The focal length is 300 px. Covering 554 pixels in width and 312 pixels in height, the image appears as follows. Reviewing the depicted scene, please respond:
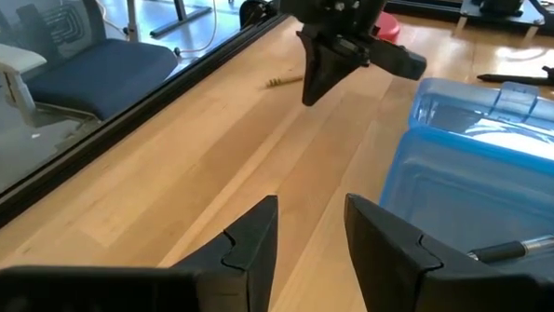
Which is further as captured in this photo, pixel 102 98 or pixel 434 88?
pixel 102 98

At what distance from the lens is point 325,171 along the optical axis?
29.8cm

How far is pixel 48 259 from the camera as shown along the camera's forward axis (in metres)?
0.233

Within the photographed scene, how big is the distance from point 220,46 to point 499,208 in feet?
1.363

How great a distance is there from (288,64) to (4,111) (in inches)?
85.95

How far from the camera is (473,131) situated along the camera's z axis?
33.8 cm

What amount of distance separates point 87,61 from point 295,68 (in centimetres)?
124.2

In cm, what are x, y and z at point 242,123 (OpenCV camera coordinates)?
(-4.1, -3.8, 35.6)

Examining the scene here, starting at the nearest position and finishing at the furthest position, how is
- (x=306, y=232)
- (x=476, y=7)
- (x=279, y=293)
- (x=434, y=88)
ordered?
(x=279, y=293) → (x=306, y=232) → (x=434, y=88) → (x=476, y=7)

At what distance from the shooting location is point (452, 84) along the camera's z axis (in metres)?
0.379

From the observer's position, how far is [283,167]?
0.304 m

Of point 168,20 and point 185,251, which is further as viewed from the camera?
point 168,20

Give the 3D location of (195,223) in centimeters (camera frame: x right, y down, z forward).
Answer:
(-7.0, 5.8, 25.7)

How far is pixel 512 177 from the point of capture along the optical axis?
0.936 ft

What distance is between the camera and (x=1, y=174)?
4.709ft

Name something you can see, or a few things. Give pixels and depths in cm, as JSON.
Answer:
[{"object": "supply box", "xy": [479, 162], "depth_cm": 29.4}]

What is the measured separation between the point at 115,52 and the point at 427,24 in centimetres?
131.8

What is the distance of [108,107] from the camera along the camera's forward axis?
1.123m
